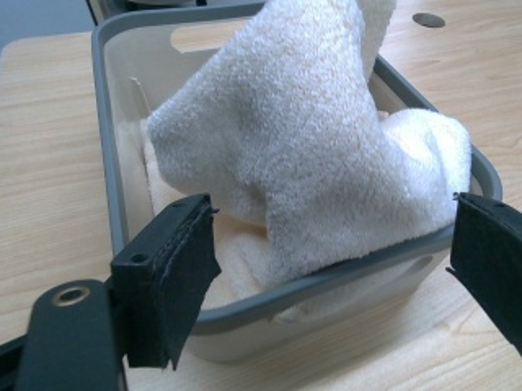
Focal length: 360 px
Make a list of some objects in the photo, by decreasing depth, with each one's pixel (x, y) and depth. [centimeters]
1. white plastic basket: [139, 59]; 30.2 cm
2. white towel: [286, 136]; 11.8 cm

